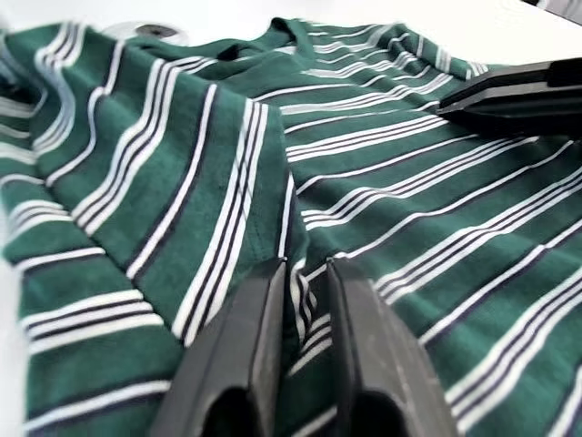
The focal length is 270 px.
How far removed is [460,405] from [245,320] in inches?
2.33

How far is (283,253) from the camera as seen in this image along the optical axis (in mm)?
98

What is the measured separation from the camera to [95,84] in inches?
4.53

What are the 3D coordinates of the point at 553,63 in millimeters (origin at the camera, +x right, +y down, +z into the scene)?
(137, -93, 144)

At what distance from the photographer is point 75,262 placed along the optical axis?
0.264 ft

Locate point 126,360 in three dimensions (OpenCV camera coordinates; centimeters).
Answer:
(-4.2, 3.1, 6.8)

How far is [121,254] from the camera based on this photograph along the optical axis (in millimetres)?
86

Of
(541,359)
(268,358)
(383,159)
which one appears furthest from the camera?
(383,159)

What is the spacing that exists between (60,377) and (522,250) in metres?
0.15

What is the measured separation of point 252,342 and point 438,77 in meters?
0.24

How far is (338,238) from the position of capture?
0.10 meters

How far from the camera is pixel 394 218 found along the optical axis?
110 mm

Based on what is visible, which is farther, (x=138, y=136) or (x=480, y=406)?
(x=138, y=136)

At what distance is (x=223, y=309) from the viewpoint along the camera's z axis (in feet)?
0.23

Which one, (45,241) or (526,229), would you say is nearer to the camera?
(45,241)

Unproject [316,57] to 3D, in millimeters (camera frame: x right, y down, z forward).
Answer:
(15, -138, 213)

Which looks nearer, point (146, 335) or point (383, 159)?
point (146, 335)

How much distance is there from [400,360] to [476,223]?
0.08m

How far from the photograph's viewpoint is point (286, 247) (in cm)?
9.9

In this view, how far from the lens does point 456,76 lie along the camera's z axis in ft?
0.72

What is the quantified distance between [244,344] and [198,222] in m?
0.05

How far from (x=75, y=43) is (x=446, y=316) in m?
0.18

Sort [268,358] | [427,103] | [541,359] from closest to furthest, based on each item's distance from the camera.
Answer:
[268,358], [541,359], [427,103]
